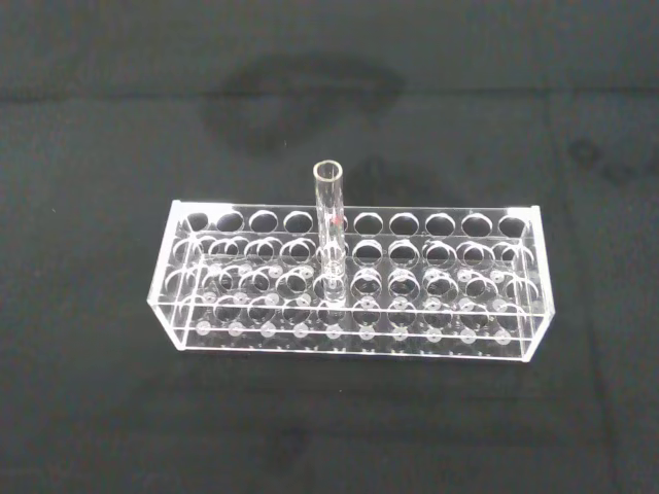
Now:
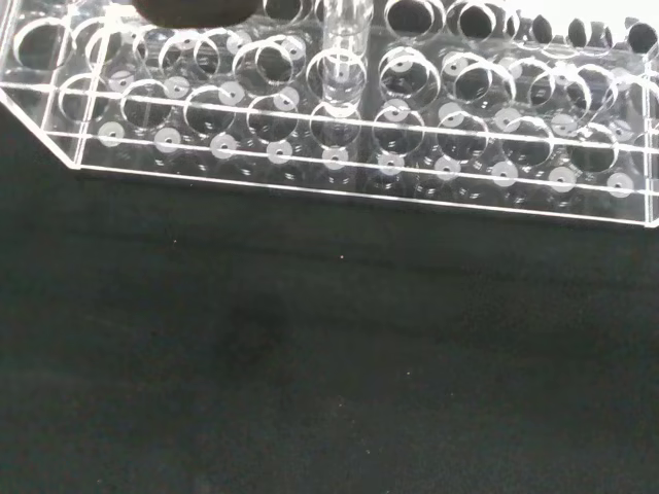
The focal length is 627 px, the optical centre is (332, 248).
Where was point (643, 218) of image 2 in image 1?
[520, 356]
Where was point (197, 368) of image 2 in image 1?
[256, 465]
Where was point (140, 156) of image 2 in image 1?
[219, 339]
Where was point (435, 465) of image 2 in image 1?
out of view
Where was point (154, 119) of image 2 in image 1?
[231, 316]
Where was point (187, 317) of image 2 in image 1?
[249, 434]
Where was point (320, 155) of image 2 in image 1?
[325, 330]
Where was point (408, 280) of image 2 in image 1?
[382, 402]
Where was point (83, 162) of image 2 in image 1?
[187, 345]
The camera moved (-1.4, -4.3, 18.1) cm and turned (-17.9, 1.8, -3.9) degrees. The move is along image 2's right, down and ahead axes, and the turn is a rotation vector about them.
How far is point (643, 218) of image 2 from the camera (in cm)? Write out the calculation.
Same point in image 1: (520, 356)
Lens distortion: small
Without the rotation = (520, 356) rotated by (17.9, -1.8, 3.9) degrees = (496, 170)
Disparity in x = 496 - 643 = -147 px
Pixels from centre = 496 - 332 = 164 px
Depth = (focal length * move right - pixels from centre * move ahead) / disparity = (627 * (-1.4) - 164 * 18.1) / (-147) = (-877.8 - 2968.4) / (-147) = -3846.2 / (-147) = 26.2 cm
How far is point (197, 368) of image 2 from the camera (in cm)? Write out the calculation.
Same point in image 1: (256, 465)
Lens distortion: small
Without the rotation = (256, 465) rotated by (17.9, -1.8, 3.9) degrees = (233, 256)
Disparity in y = 256 - 368 = -112 px
Pixels from centre = 256 - 248 = 8 px
Depth = (focal length * move down - pixels from centre * move ahead) / disparity = (627 * (-4.3) - 8 * 18.1) / (-112) = (-2696.1 - 144.8) / (-112) = -2840.9 / (-112) = 25.4 cm
